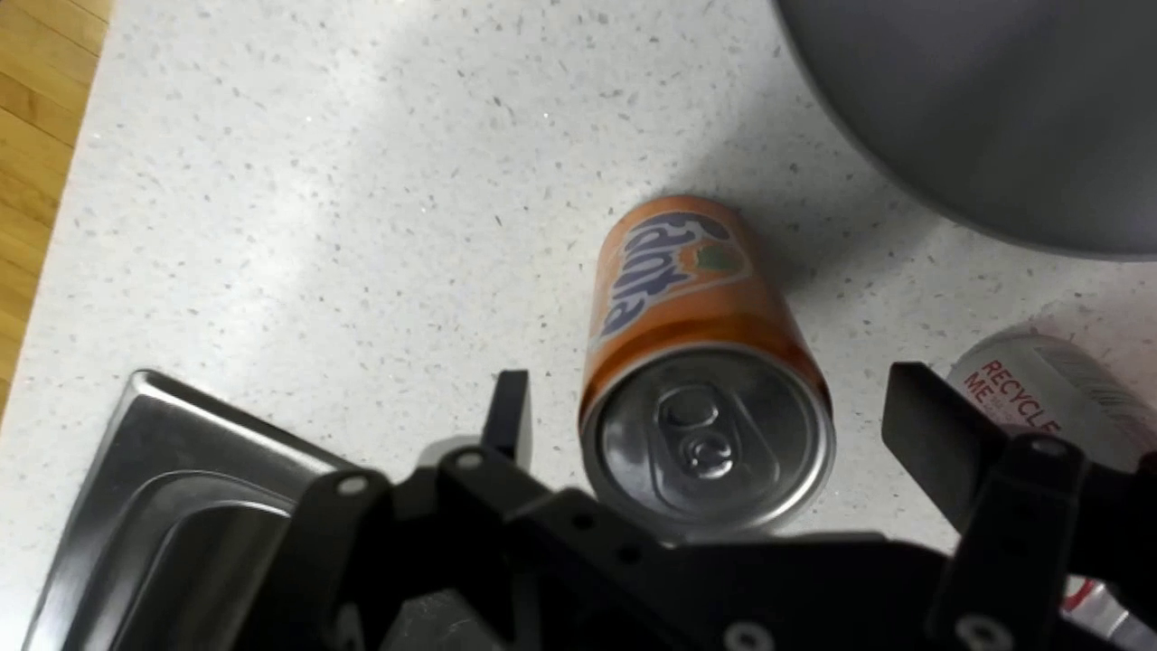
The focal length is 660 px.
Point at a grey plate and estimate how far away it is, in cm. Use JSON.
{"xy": [990, 93], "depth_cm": 19.7}
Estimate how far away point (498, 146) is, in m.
0.219
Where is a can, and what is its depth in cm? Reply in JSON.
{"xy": [705, 405], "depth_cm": 13.7}
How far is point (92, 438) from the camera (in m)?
0.288
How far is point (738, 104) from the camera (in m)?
0.208
